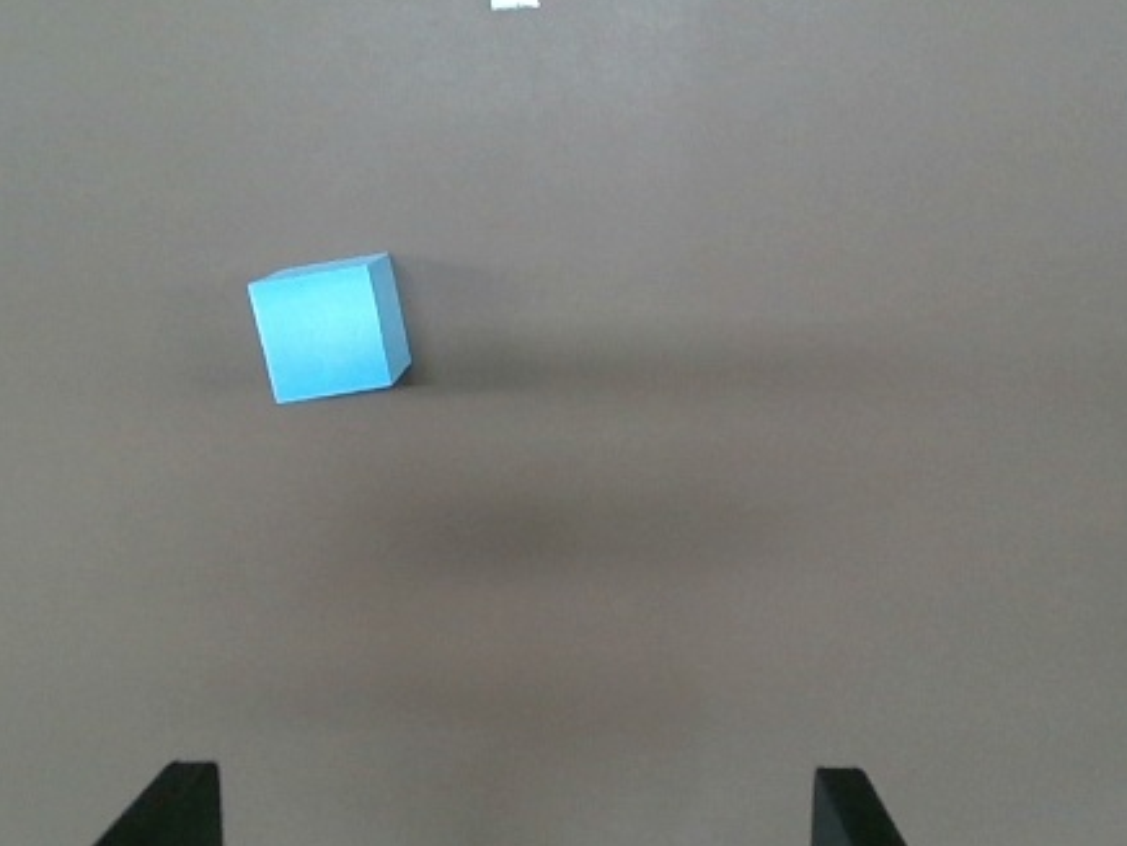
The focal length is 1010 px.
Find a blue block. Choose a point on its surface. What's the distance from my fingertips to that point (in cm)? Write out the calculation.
Where the fingertips would meet: pixel (521, 786), depth ≈ 16.4 cm
Blue block: pixel (326, 319), depth ≈ 48.8 cm
Forward = object depth - fingertip depth = 48.8 - 16.4 = 32.4 cm
Right of the fingertips ≈ -11.5 cm
Down from the fingertips ≈ -10.5 cm
Total distance = sqrt(forward^2 + right^2 + down^2) = sqrt(32.4^2 + (-11.5)^2 + (-10.5)^2) = 35.9 cm
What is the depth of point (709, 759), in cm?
61.9
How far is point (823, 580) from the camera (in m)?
0.588
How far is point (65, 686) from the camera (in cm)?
60.7
